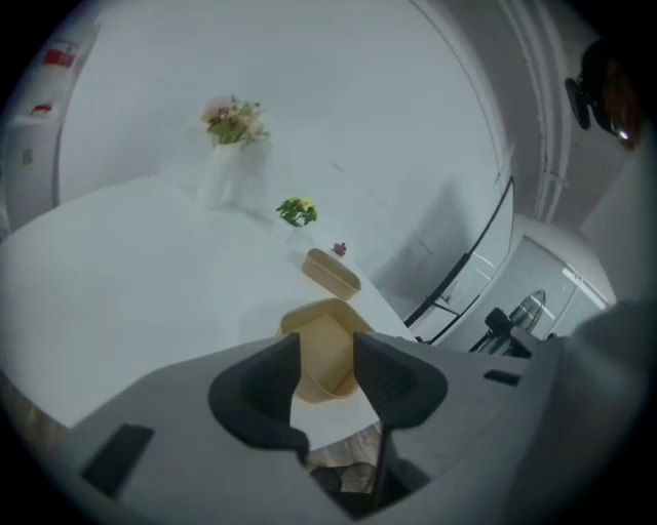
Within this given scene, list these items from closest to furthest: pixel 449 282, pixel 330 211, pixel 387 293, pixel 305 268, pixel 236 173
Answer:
1. pixel 305 268
2. pixel 236 173
3. pixel 330 211
4. pixel 449 282
5. pixel 387 293

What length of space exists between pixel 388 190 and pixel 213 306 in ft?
2.40

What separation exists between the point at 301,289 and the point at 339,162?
0.47 metres

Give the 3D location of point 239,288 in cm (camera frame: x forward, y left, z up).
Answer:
(23.1, 14.4, -4.7)

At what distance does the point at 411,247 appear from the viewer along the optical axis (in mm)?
897

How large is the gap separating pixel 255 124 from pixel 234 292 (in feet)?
1.28

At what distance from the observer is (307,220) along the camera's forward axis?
0.46 metres

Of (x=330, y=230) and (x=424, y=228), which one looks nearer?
(x=330, y=230)

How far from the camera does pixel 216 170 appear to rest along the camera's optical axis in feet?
1.05

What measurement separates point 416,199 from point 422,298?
1114 mm

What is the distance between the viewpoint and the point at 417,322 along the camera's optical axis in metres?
1.77

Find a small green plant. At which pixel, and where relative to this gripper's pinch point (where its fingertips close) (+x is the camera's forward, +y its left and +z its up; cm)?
(299,210), offset (31.8, 8.9, 19.6)

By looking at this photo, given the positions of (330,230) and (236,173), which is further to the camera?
(330,230)

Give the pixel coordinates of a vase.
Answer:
[217, 178]

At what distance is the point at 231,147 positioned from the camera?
0.30 m

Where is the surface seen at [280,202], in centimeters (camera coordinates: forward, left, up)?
(52.2, 16.7, 20.8)

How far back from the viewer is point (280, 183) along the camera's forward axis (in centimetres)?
48.6

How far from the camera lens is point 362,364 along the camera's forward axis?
8.7 cm

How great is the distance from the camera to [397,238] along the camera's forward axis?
32.01 inches
